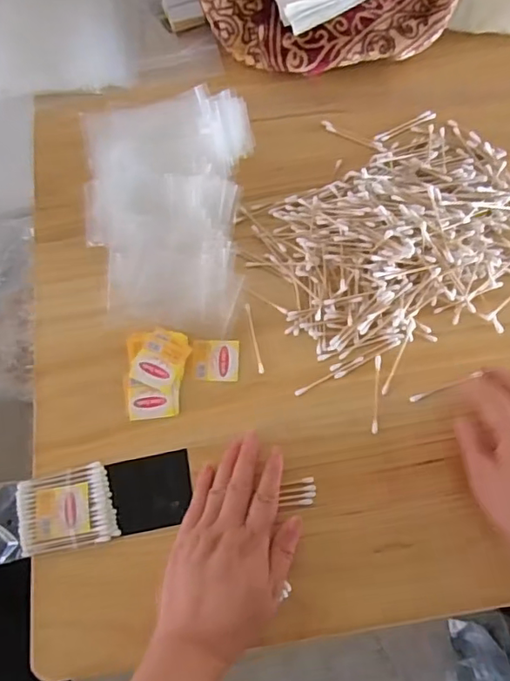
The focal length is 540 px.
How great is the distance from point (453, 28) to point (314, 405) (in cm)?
47.2

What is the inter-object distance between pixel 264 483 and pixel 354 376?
0.435 feet

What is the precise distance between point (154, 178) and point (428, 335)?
31.3 centimetres

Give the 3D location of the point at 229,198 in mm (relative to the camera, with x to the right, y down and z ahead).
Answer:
(-26, -143, 546)

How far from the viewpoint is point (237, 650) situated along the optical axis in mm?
375

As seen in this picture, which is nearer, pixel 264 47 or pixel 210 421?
pixel 210 421

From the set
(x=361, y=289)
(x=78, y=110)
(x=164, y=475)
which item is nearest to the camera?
(x=164, y=475)

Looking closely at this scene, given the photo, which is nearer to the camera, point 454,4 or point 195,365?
point 195,365

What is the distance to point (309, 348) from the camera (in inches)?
20.03

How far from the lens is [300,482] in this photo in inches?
18.32

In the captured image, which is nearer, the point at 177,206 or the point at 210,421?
the point at 210,421

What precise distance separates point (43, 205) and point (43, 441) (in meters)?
0.24

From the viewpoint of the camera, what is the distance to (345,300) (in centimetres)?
51.3

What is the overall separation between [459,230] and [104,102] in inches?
16.24

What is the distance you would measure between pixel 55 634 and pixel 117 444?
153 mm

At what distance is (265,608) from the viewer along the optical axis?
15.54 inches

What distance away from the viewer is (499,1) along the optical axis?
606mm

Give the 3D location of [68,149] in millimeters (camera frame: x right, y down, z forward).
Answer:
(-201, -206, 584)

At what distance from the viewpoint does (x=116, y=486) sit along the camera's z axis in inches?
18.31

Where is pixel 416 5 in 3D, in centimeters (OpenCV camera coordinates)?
(17.8, -36.9, 59.8)

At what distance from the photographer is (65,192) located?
564 millimetres

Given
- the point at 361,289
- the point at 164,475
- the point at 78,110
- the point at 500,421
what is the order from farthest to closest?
the point at 78,110
the point at 361,289
the point at 164,475
the point at 500,421

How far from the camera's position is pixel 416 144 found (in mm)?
591
